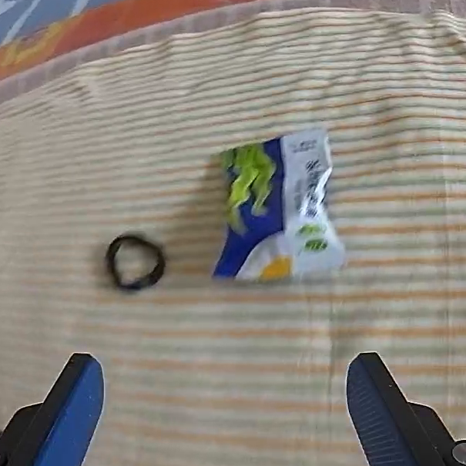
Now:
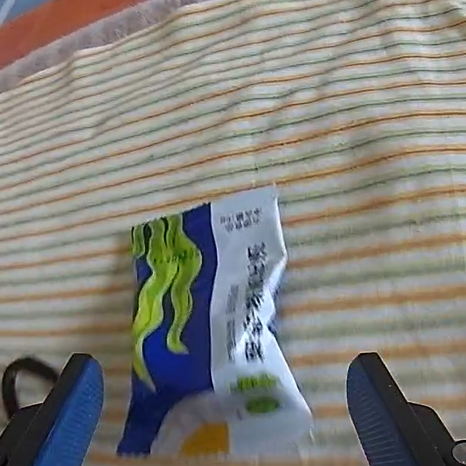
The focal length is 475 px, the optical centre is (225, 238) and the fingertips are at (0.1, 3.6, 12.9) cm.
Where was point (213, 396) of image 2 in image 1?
[284, 237]
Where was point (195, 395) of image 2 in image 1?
[271, 237]
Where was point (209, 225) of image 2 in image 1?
[280, 149]
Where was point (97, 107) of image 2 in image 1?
[191, 75]
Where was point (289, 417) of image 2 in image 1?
[332, 254]
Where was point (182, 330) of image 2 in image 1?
[264, 201]
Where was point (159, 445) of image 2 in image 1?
[244, 271]
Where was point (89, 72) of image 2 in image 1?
[184, 50]
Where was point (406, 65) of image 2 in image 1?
[416, 66]
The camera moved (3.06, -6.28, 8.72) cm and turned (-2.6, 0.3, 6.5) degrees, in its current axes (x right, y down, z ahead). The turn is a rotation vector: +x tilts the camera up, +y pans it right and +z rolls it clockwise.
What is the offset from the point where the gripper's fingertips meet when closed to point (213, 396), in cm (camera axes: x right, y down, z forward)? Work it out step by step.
Match in image 1: (284, 237)
Lens distortion: small
With the camera's turn undone = (284, 237) rotated by (2.6, -0.3, -6.5) degrees = (280, 209)
Shift in y = 209 - 396 = -187 px
Pixels from centre = 209 - 238 = -29 px
Depth = (focal length * move down - pixels from centre * move ahead) / shift = (475 * (-6.28) - (-29) * 8.72) / (-187) = (-2983 - (-252.88)) / (-187) = -2730.12 / (-187) = 14.6 cm
Right of the camera: about -0.4 cm
Down from the camera: about 5.1 cm
From the fingertips = (right, down, depth) - fingertips = (-0.4, 5.1, 14.6) - (0.1, 3.6, 12.9) = (-0.5, 1.5, 1.7) cm
Between the fingers? maybe
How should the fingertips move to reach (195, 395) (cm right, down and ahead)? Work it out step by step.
Match in image 1: (271, 237)
Lens distortion: small
With the camera's turn undone = (271, 237) rotated by (2.6, -0.3, -6.5) degrees = (267, 210)
Shift in y = 210 - 395 = -185 px
Pixels from centre = 210 - 238 = -28 px
Depth = (focal length * move down - pixels from centre * move ahead) / shift = (475 * (-6.28) - (-28) * 8.72) / (-185) = (-2983 - (-244.16)) / (-185) = -2738.84 / (-185) = 14.8 cm
Right of the camera: about -1.0 cm
Down from the camera: about 5.1 cm
From the fingertips = (right, down, depth) - fingertips = (-1.0, 5.1, 14.8) - (0.1, 3.6, 12.9) = (-1.1, 1.5, 1.9) cm
Between the fingers? no
